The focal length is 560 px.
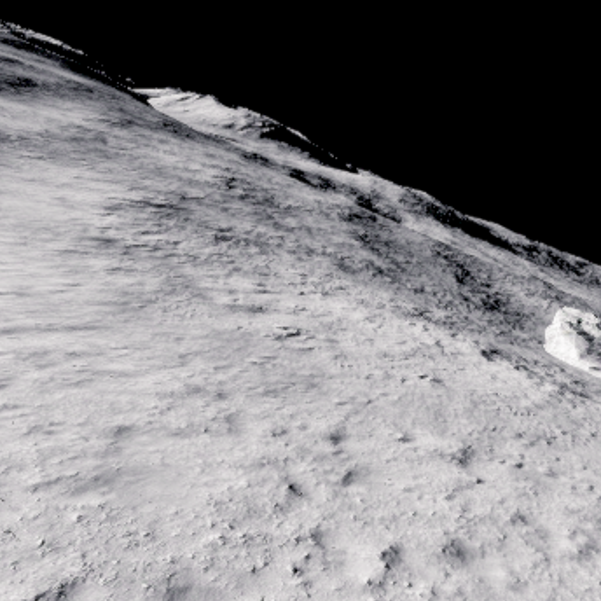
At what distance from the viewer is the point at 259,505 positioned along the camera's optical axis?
848 cm

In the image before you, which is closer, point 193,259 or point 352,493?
point 352,493

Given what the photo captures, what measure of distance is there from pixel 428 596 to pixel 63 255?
83.5 ft

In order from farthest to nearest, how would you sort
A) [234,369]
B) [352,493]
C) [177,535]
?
1. [234,369]
2. [352,493]
3. [177,535]

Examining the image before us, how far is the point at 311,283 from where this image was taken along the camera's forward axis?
3943 centimetres

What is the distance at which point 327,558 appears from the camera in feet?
24.5

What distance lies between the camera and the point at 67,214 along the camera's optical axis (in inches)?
1588

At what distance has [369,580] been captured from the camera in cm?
712

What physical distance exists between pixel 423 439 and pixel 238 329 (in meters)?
9.32

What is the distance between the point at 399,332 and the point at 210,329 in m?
12.7

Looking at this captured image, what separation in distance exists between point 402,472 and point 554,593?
11.6 feet

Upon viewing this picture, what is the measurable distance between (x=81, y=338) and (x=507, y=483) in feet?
36.2

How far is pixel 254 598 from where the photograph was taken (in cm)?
648

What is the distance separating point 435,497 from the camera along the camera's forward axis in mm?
9819

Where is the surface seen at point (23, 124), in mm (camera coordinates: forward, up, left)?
(72559, 21544, 33138)

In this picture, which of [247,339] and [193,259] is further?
[193,259]

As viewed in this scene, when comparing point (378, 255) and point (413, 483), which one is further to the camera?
point (378, 255)

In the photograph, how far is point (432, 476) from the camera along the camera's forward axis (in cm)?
1072

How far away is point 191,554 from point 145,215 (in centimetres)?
4335

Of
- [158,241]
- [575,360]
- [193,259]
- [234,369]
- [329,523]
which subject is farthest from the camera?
[575,360]

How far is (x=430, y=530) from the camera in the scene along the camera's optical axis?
28.3 ft

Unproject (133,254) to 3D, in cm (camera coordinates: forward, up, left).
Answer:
(3291, 264, 912)

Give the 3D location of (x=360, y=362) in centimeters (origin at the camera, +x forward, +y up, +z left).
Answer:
(1945, -215, -220)
